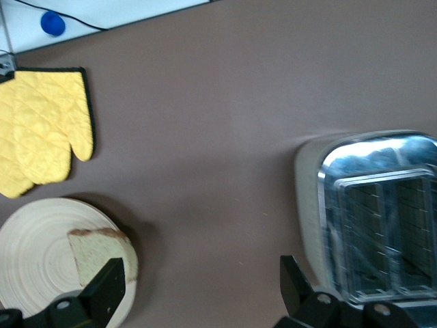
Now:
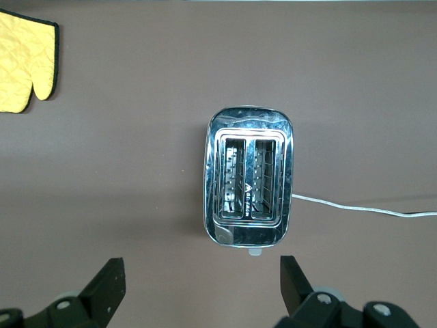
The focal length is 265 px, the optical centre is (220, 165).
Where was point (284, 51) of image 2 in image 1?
[374, 33]
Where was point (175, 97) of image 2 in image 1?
[239, 125]
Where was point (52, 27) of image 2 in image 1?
[79, 73]
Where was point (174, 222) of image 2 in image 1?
[266, 278]
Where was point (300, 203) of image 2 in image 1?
hidden
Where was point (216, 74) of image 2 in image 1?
[286, 84]
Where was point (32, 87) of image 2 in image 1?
[71, 149]
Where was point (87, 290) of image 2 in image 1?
on the gripper
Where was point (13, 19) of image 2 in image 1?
[35, 75]
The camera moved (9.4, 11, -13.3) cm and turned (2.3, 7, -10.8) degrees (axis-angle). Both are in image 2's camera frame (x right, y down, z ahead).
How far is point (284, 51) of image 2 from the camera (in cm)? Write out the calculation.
Same point in image 1: (374, 33)
Lens distortion: small
Without the rotation = (374, 33) rotated by (-2.3, -7, 10.8) degrees = (350, 79)
Disparity in x = 350 - 284 = 66 px
Pixels from centre = 350 - 220 = 130 px
Depth = (focal length * move right - pixels from centre * move ahead) / disparity = (265 * 9.4 - 130 * (-13.3)) / 66 = (2491 - (-1729)) / 66 = 4220 / 66 = 63.9 cm
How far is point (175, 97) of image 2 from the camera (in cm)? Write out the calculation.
Same point in image 1: (239, 125)
Lens distortion: small
Without the rotation = (239, 125) rotated by (-2.3, -7, 10.8) degrees = (213, 137)
Disparity in y = 137 - 97 = 40 px
Pixels from centre = 137 - 165 = -28 px
Depth = (focal length * move down - pixels from centre * move ahead) / disparity = (265 * 11 - (-28) * (-13.3)) / 40 = (2915 - 372.4) / 40 = 2542.6 / 40 = 63.6 cm
